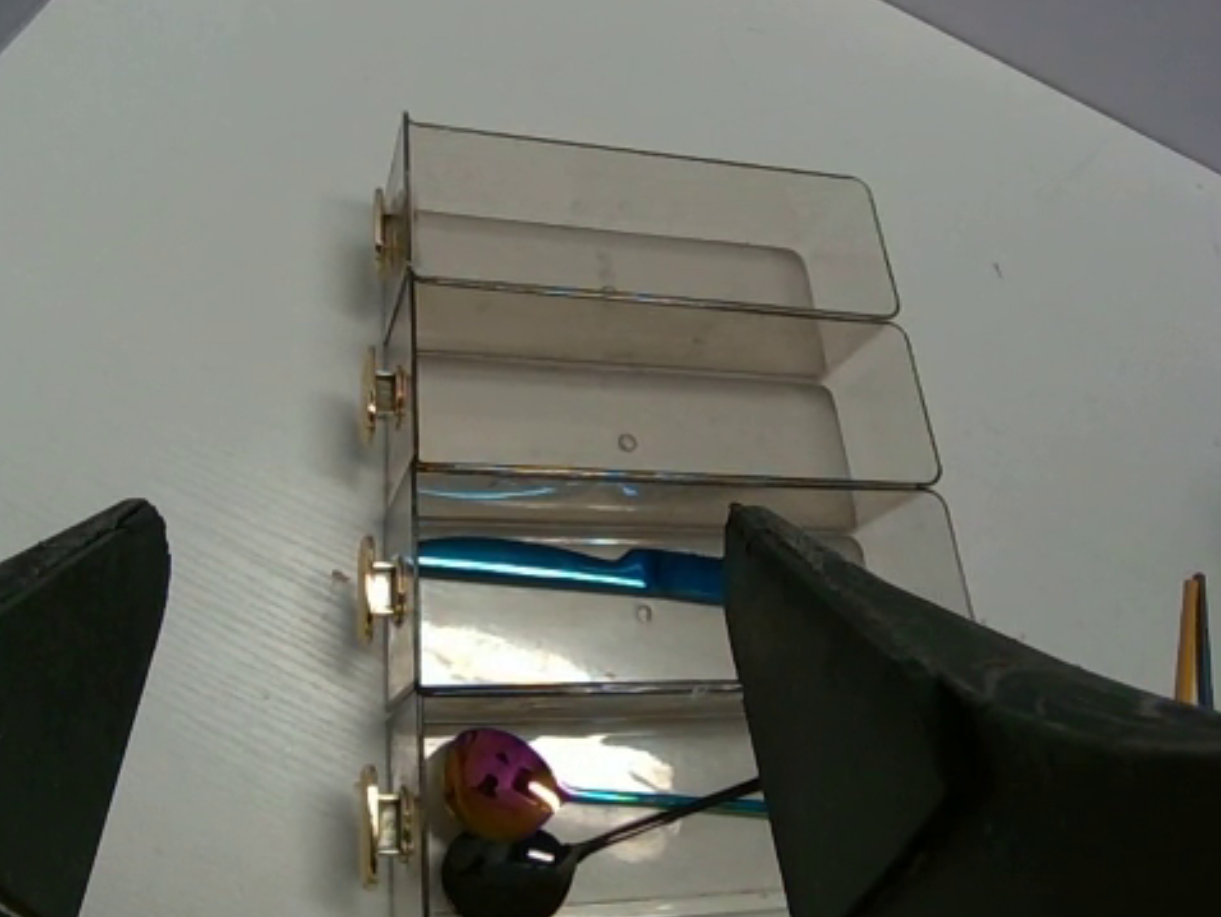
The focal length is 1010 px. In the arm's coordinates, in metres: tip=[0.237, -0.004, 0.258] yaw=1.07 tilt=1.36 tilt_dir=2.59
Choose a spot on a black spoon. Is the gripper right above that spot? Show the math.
Black spoon: pixel (504, 887)
Spot straight below the gripper: (283, 759)
Error right in the image ≈ 0.077 m
Error up in the image ≈ -0.043 m
Image right, in the arm's axes = (cos(yaw), sin(yaw)) = (cos(1.07), sin(1.07)) = (0.480, 0.877)
Image up, in the arm's axes = (-sin(yaw), cos(yaw)) = (-0.877, 0.480)
Move = error right × image right + error up × image up = 0.077 × (0.480, 0.877) + (-0.043) × (-0.877, 0.480) = (0.075, 0.047) m
New position = tip + move = (0.237, -0.004) + (0.075, 0.047) = (0.312, 0.043) m
Distance to move = √(0.075² + 0.047²) = 0.089 m
Lined up (within 0.02 m)? 0.089 ≥ 0.02, so no
